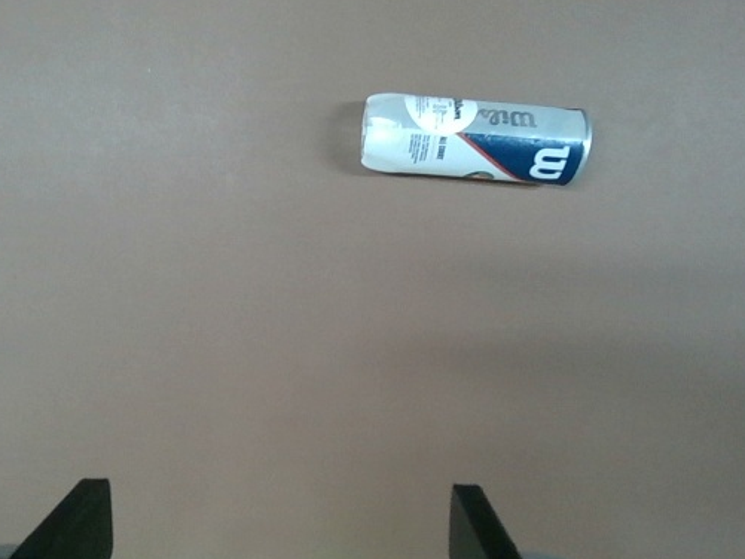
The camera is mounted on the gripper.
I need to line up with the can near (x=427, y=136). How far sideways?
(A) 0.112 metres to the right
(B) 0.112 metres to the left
A
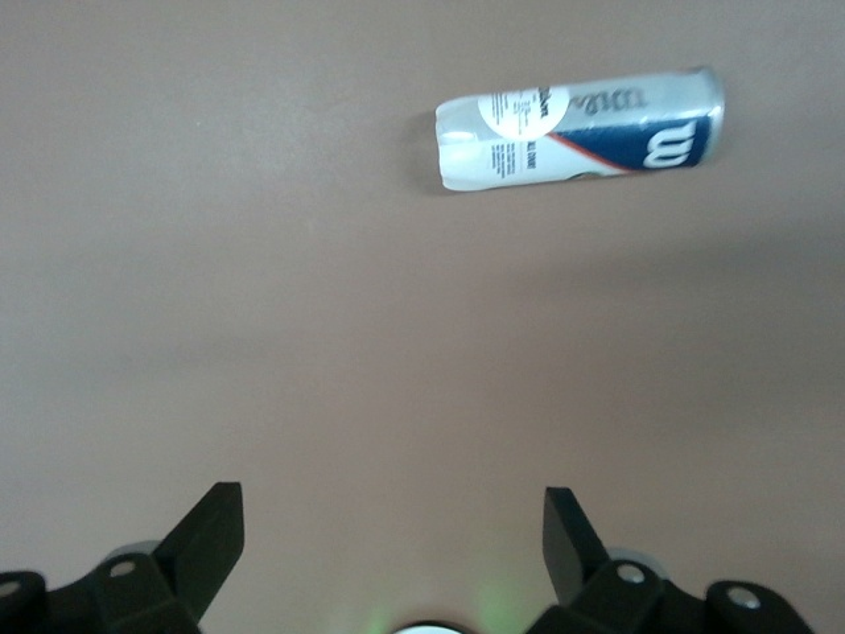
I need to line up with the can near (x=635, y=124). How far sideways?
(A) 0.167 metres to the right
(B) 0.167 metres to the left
A
